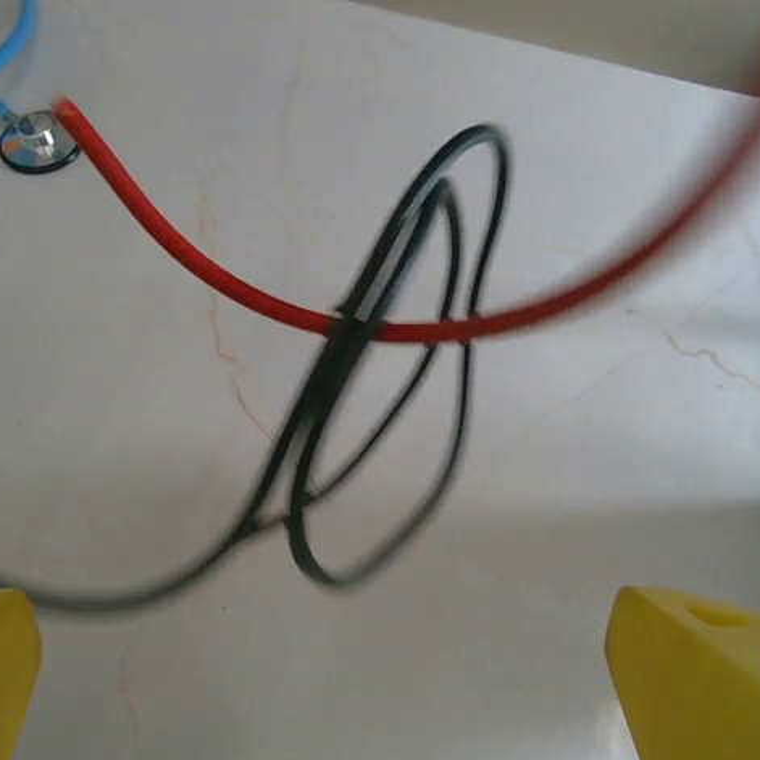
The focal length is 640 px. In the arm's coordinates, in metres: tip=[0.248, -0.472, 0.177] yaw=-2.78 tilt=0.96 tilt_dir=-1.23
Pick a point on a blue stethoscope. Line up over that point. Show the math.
Blue stethoscope: at (36, 146)
Where the gripper would land: (314, 693)
Error right in the image ≈ -0.147 m
Error up in the image ≈ 0.264 m
Image right, in the arm's axes = (cos(yaw), sin(yaw)) = (cos(-2.78), sin(-2.78)) = (-0.935, -0.354)
Image up, in the arm's axes = (-sin(yaw), cos(yaw)) = (0.354, -0.935)
Move = error right × image right + error up × image up = -0.147 × (-0.935, -0.354) + 0.264 × (0.354, -0.935) = (0.231, -0.195) m
Goal = tip + move = (0.248, -0.472) + (0.231, -0.195) = (0.479, -0.667) m
Distance to move = √(0.231² + (-0.195)²) = 0.302 m
Lined up already (within 0.02 m)? 0.302 ≥ 0.02, so no
